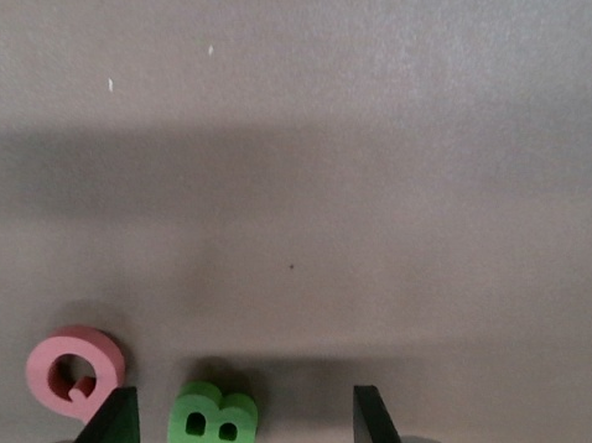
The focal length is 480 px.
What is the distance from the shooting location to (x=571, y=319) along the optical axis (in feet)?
0.54

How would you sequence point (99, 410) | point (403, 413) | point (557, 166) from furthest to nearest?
point (403, 413), point (557, 166), point (99, 410)

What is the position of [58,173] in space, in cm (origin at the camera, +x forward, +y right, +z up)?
(15.3, -7.8, 1.6)

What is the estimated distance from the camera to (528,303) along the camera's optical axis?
0.16m

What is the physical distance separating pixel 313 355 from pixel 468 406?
5.9cm

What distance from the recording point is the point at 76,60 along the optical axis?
145 mm

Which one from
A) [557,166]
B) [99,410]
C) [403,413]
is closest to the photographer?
[99,410]

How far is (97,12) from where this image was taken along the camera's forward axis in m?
0.14

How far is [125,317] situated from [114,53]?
0.09 m

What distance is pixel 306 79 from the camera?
147mm

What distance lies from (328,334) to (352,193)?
0.05 m

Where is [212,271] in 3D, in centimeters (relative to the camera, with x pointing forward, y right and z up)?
(16.1, -2.8, -1.7)

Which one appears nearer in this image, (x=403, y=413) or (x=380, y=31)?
(x=380, y=31)

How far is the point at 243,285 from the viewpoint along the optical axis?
0.16 meters

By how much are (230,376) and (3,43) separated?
132mm

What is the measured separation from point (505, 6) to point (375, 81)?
4.2 centimetres

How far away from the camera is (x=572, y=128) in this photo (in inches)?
5.94

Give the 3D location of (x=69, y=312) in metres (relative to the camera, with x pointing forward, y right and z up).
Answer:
(0.165, -0.080, -0.032)

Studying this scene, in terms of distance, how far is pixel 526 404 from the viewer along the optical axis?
17.3 centimetres

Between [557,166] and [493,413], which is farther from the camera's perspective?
[493,413]

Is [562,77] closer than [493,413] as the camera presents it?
Yes

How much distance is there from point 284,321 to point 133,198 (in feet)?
0.21

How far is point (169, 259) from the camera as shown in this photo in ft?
0.53
